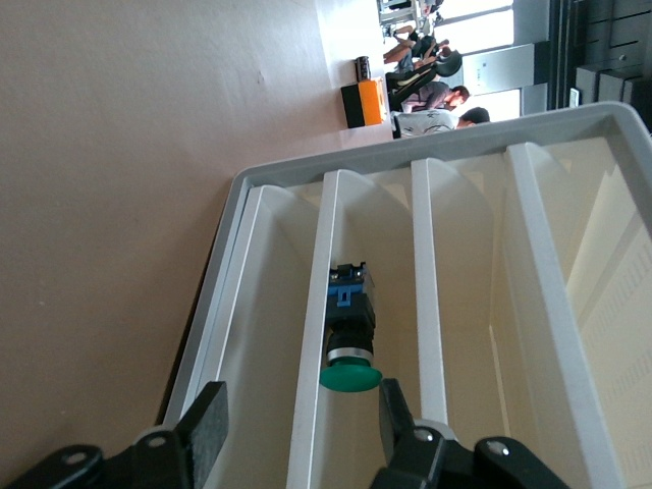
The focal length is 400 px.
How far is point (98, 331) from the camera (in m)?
0.194
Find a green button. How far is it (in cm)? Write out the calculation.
Pixel: (351, 374)
Endpoints: (320, 374), (381, 374)
Size in the image = 381 - 320 = 61 px
Physical size ≈ 3.7 cm
Depth = focal length × physical size / size in the image = 400 × 3.7 / 61 = 24.3 cm
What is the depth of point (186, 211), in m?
0.269
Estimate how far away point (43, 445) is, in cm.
16.4
